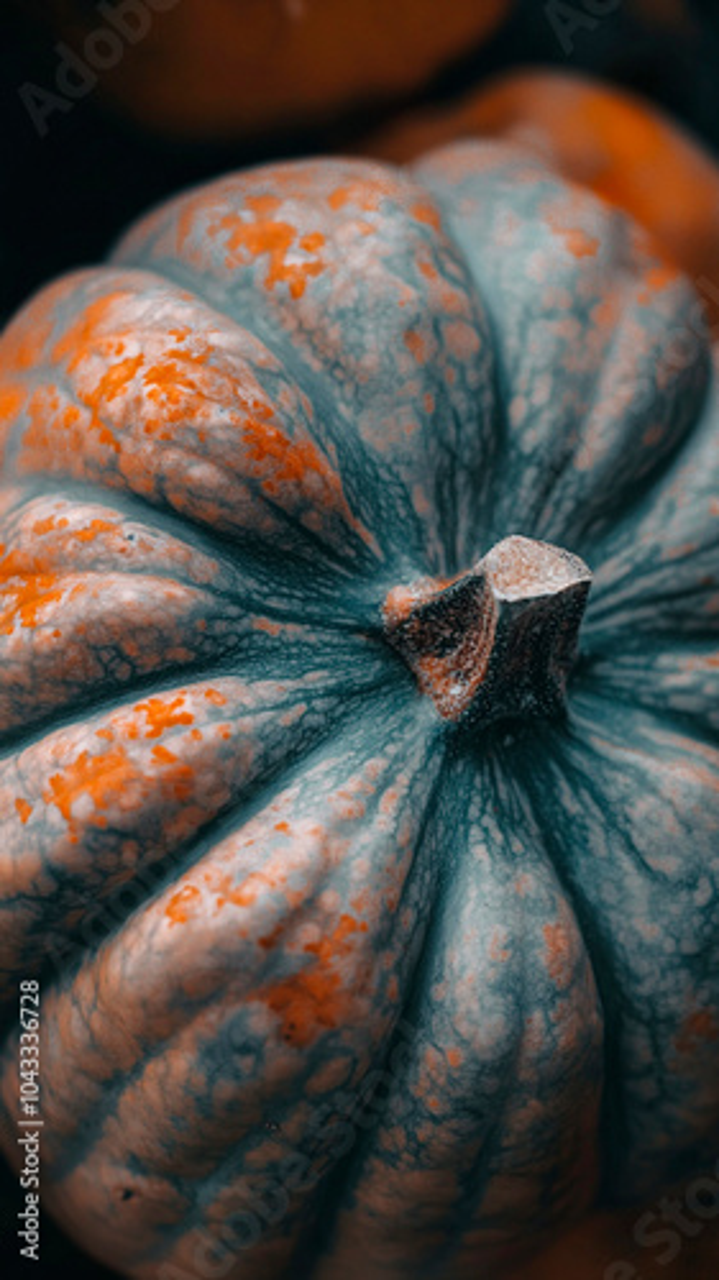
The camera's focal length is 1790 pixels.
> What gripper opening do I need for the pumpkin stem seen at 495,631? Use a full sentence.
The real-world width of the pumpkin stem seen at 495,631 is close to 2.9 cm.
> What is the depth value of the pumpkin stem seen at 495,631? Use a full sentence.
The pumpkin stem seen at 495,631 lies at roughly 33.3 cm from the camera.
